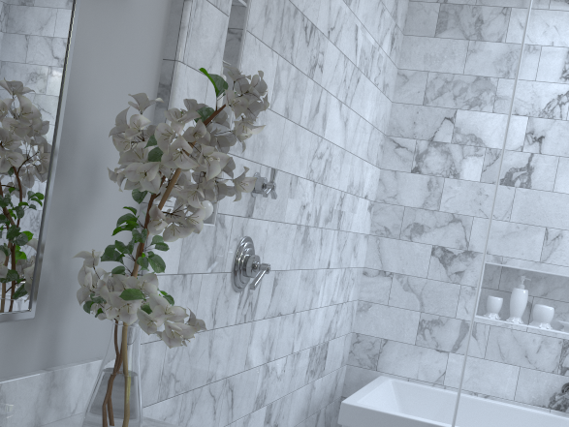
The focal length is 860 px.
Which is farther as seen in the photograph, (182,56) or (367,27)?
(367,27)

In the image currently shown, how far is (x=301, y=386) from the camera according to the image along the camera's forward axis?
5312 millimetres

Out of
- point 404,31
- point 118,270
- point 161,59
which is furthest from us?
point 404,31

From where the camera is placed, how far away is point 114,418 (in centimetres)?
154

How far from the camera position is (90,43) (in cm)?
164

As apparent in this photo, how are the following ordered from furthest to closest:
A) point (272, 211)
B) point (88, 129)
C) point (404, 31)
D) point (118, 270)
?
point (404, 31)
point (272, 211)
point (88, 129)
point (118, 270)

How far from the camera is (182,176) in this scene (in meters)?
1.61

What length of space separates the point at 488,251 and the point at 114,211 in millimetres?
4523

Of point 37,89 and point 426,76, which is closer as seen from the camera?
point 37,89

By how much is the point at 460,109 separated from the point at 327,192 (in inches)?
55.5

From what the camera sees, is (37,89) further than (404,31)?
No

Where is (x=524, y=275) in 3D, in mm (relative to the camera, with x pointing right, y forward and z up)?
(1615, 5921, -423)

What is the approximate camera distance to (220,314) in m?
4.83

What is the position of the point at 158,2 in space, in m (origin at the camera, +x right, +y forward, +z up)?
(-0.27, 1.88, 0.46)

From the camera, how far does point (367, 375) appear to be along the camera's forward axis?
5.89 metres

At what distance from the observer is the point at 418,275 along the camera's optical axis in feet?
19.9

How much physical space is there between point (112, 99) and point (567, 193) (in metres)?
4.82

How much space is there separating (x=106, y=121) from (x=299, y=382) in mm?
3783

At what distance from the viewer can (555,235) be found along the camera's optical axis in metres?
5.90

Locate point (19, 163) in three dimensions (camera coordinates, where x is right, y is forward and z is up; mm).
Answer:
(-446, 1429, 85)

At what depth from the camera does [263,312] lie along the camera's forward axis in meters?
5.06

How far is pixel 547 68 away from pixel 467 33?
0.68 m

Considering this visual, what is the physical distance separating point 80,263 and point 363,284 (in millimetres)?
4600
